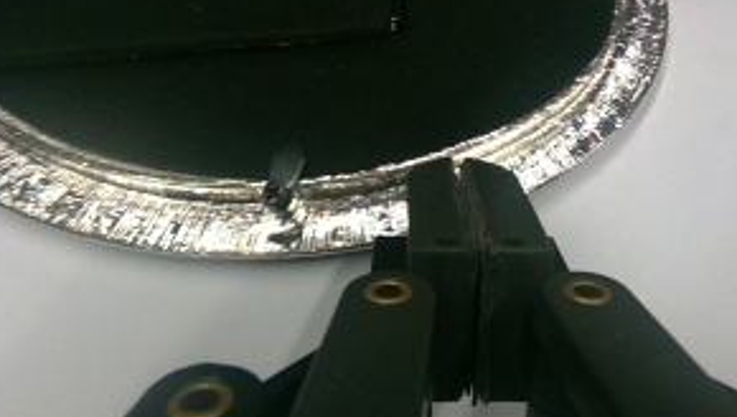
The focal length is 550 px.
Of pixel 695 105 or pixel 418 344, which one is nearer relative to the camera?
pixel 418 344

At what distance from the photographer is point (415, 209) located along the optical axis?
85 mm

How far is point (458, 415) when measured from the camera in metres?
0.098

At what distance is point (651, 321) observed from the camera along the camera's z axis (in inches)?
2.39

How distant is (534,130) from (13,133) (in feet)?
0.324

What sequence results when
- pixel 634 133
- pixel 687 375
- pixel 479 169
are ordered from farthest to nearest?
pixel 634 133
pixel 479 169
pixel 687 375

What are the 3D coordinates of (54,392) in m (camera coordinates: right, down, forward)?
(-0.057, 0.034, 0.105)

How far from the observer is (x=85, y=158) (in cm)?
10.6

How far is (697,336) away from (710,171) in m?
0.037

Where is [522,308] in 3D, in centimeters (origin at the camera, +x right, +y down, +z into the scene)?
(2.1, 1.4, 7.4)

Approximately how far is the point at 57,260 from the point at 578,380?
0.101 meters

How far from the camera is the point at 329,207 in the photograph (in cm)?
10.0

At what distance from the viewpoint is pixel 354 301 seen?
70 millimetres

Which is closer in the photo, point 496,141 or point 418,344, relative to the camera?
point 418,344

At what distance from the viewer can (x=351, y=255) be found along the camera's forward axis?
100mm

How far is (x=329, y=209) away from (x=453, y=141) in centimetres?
2.7

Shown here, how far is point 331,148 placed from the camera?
0.345ft

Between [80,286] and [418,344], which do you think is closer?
[418,344]

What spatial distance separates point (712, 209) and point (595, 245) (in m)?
0.028

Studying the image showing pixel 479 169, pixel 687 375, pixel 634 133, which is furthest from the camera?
pixel 634 133

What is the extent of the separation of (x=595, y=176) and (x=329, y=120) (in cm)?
5.7

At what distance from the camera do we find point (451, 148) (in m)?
0.105

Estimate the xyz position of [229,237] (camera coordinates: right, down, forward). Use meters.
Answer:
(-0.024, 0.005, 0.099)
